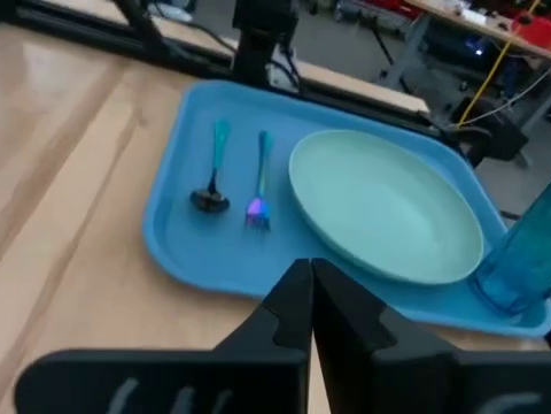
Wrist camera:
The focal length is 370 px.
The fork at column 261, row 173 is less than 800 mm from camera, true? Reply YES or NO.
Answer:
YES.
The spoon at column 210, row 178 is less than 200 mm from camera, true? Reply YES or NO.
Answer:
NO.
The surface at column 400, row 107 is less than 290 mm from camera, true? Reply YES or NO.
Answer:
NO.
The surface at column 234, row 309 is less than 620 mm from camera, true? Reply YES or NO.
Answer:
YES.
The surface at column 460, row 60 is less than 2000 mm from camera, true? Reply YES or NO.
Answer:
NO.
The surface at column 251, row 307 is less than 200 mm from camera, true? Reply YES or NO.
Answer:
NO.
